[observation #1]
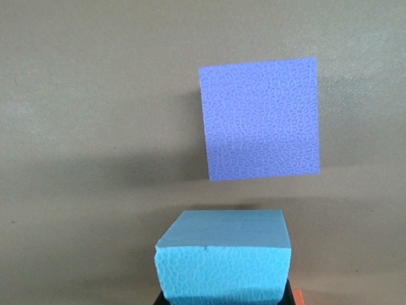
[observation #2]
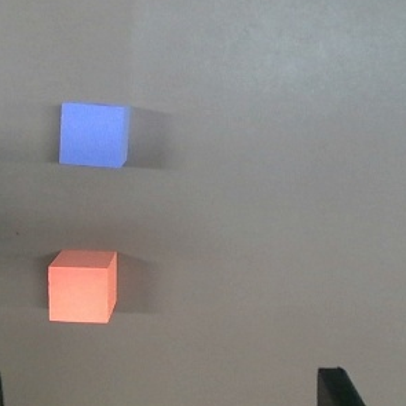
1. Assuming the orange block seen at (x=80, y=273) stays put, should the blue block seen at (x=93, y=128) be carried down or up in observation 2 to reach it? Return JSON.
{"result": "down"}
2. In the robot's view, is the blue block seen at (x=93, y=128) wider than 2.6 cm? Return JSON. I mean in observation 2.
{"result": true}
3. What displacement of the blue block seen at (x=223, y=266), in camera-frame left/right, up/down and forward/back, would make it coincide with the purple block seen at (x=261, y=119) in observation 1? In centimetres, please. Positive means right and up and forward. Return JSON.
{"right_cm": 1.7, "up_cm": 6.7, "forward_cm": 2.0}
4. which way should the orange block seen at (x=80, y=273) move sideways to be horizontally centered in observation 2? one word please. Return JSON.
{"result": "right"}
